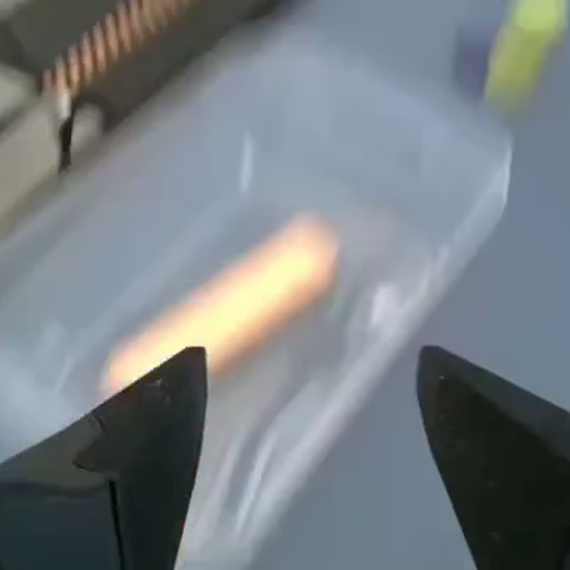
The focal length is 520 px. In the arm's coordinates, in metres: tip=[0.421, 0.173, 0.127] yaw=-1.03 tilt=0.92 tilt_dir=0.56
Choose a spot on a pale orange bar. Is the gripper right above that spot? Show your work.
Pale orange bar: pixel (273, 284)
Going straight down, the gripper lands at: (301, 496)
Error right in the image: about -0.011 m
Error up in the image: about 0.089 m
Image right, in the arm's axes = (cos(yaw), sin(yaw)) = (cos(-1.03), sin(-1.03)) = (0.515, -0.857)
Image up, in the arm's axes = (-sin(yaw), cos(yaw)) = (0.857, 0.515)
Move = error right * image right + error up * image up = -0.011 * (0.515, -0.857) + 0.089 * (0.857, 0.515) = (0.071, 0.055) m
New position = tip + move = (0.421, 0.173) + (0.071, 0.055) = (0.492, 0.228) m
Length of the move = sqrt(0.071^2 + 0.055^2) = 0.090 m
Lined up (within 0.02 m)? 0.090 >= 0.02, so no
